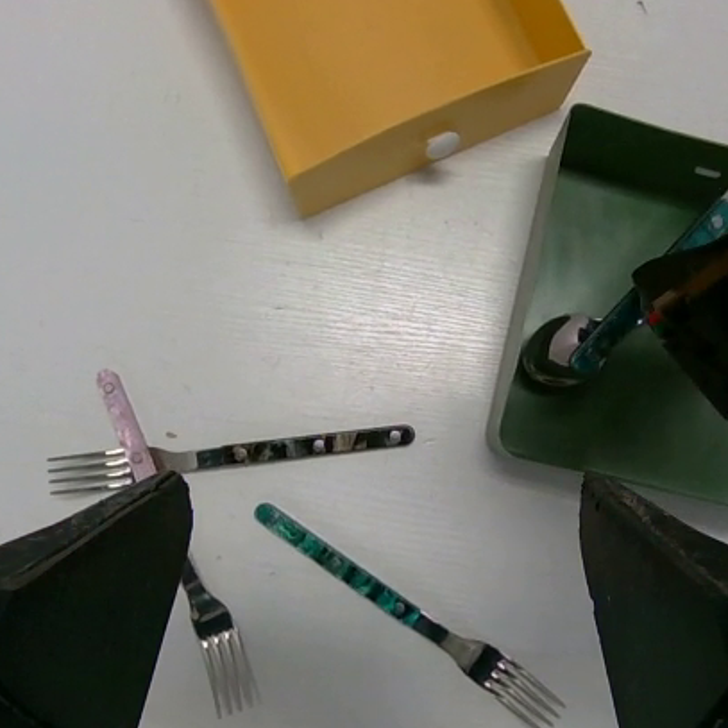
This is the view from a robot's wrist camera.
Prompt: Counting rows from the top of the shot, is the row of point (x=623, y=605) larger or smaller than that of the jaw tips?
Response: Larger.

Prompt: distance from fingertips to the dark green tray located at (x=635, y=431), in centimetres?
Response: 32.2 centimetres.

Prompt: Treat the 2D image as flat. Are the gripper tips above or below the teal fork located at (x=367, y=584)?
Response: Above.

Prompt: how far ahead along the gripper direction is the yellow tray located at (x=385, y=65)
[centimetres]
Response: 37.1 centimetres.

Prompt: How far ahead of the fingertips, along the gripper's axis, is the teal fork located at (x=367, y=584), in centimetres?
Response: 10.4 centimetres.

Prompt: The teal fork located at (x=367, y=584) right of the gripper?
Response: Nope.

